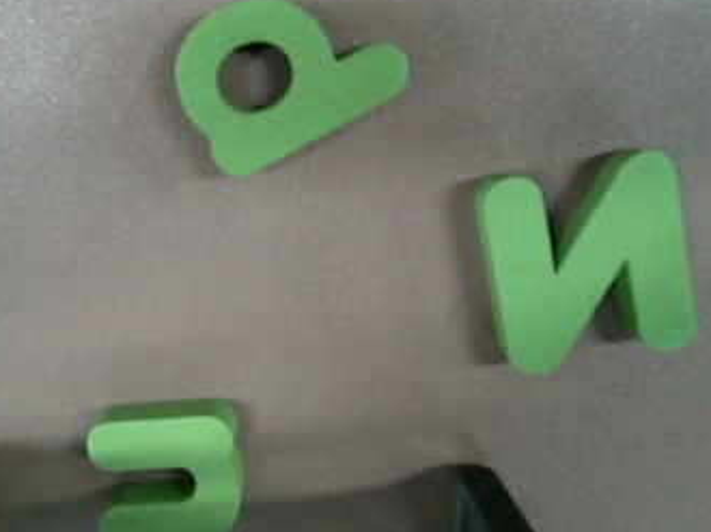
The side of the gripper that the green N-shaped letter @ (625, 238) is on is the right.
